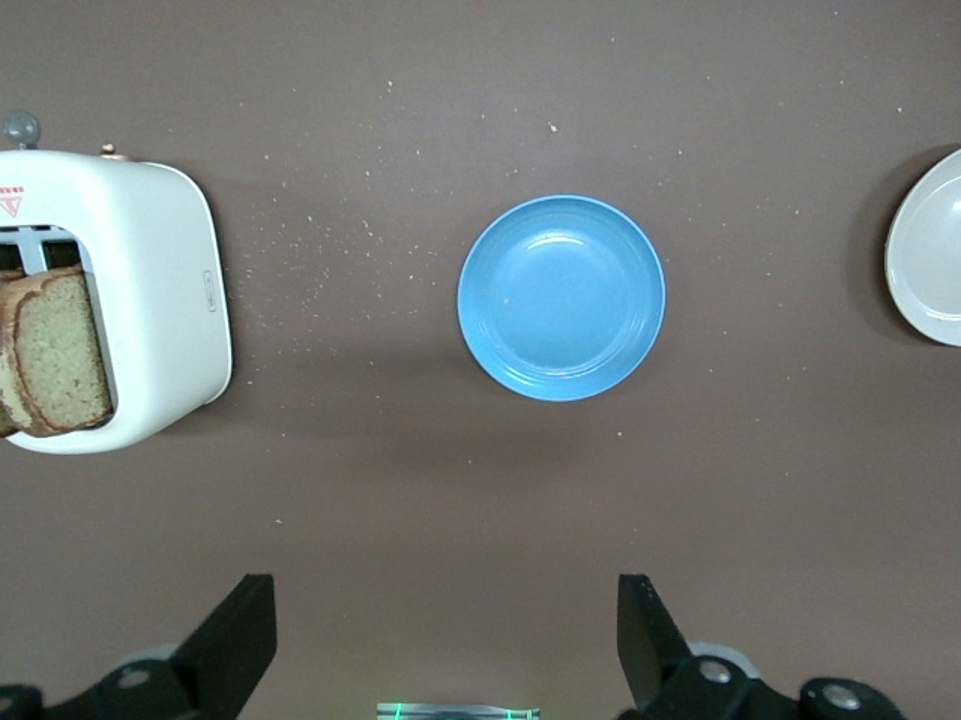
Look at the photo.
Which thirds line could the toaster reach without crossing the centre of the frame: right or left? Format: JSON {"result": "left"}
If you cut the picture in two and binned the half with the toaster, which half, right or left, did you bin? Format: JSON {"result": "left"}
